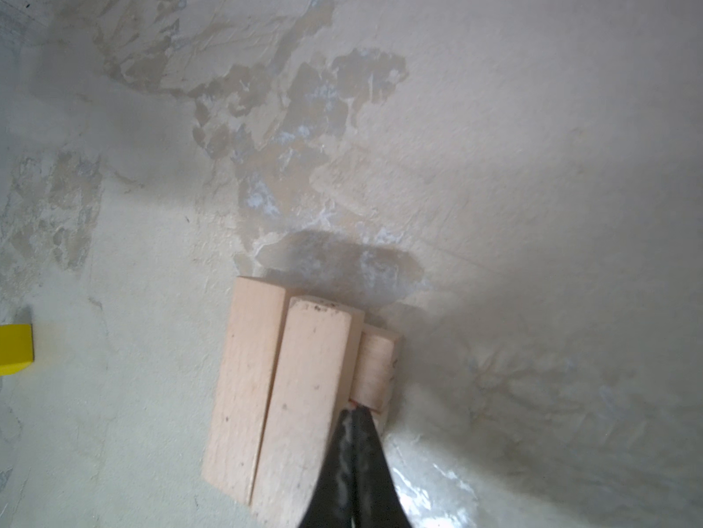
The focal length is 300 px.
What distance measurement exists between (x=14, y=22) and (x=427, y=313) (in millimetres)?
466

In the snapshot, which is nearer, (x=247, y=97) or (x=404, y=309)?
(x=404, y=309)

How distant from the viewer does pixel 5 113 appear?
0.281m

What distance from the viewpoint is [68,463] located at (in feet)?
0.655

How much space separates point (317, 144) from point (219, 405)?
0.114m

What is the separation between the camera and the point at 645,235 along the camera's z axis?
9.3 centimetres

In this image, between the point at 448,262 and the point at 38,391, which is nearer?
the point at 448,262

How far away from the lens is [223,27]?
17.4 cm

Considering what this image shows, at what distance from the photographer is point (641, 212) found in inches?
3.68

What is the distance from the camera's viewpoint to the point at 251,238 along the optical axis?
15.4 cm

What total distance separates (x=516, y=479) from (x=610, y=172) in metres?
0.101

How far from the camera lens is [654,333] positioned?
0.296 feet

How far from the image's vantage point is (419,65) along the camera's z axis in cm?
12.5

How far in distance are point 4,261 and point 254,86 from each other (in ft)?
0.907

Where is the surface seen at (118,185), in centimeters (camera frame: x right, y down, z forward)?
(-15.7, -5.0, 20.2)

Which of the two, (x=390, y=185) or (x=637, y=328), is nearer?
(x=637, y=328)

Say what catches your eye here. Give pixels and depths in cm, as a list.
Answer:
- yellow cube [5,350]: 21.4 cm

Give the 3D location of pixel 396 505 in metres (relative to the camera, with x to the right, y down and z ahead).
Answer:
(0.009, 0.046, 0.061)
